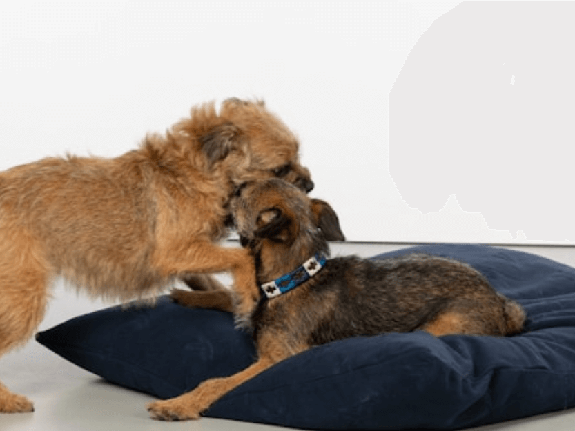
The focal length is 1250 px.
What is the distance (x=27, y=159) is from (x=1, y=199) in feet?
14.8

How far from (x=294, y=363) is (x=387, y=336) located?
324mm

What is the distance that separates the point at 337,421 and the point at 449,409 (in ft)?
1.22

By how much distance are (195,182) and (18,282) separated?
79cm

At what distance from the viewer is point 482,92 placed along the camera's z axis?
28.4 ft

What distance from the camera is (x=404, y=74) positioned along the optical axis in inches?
343

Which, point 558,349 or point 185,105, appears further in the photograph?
point 185,105

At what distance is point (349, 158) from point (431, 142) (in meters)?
0.59

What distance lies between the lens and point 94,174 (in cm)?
486

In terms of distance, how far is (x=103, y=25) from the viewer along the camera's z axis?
8.88m

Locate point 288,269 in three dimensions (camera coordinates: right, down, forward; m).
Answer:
(0.00, 0.19, 4.48)

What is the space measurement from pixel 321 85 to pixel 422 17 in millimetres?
843

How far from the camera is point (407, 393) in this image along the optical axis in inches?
158

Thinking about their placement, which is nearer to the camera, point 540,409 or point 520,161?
point 540,409

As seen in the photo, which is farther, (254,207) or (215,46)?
(215,46)

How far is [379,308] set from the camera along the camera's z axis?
4.49 meters

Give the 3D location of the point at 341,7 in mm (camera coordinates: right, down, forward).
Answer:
(375, -1452, 8725)

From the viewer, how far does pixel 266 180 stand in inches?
178

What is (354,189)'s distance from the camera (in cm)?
890

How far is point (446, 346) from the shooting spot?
4114mm

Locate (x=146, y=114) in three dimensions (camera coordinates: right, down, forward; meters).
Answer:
(-1.01, -0.73, 8.97)
